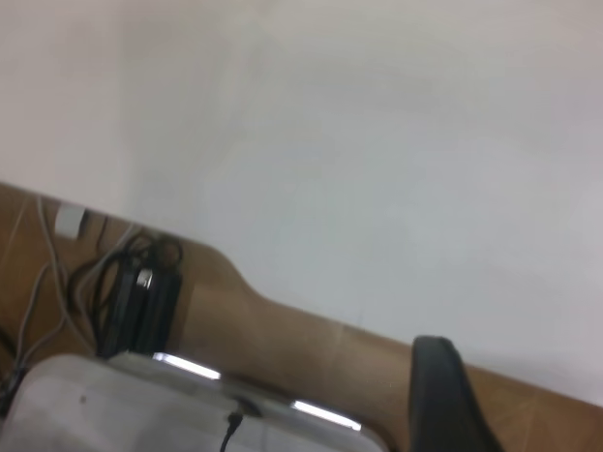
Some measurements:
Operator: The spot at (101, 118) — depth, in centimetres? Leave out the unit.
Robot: 46.9
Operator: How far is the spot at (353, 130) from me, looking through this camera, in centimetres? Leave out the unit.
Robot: 43.2
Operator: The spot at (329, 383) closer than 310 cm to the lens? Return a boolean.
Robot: true
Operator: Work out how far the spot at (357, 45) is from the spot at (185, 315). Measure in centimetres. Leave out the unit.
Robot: 110.0
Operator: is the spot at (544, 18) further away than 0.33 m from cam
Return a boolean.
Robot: true
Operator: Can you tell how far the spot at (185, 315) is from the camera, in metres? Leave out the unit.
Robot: 1.433
